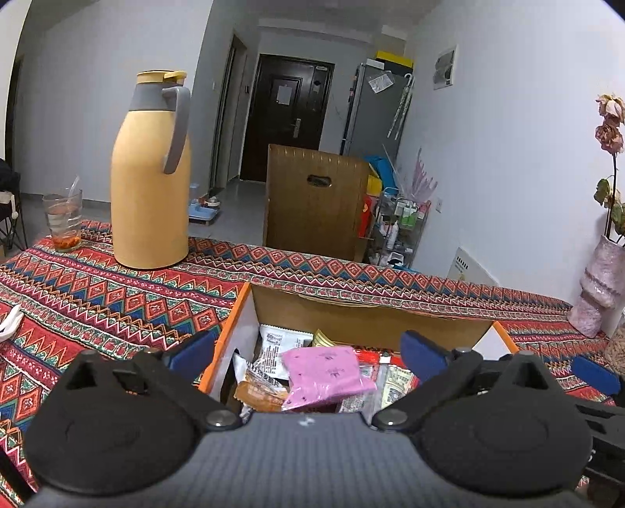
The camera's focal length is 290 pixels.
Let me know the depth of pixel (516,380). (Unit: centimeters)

Roughly 7.2 cm from the viewpoint.

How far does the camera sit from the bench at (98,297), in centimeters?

Looks like 33.0 cm.

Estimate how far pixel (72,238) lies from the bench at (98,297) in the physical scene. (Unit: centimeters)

Roughly 19.2 cm.

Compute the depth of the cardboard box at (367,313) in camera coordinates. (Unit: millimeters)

It's about 328 mm away.

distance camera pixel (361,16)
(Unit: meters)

About 2.789 m from the camera.

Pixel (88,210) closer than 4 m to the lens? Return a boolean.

true

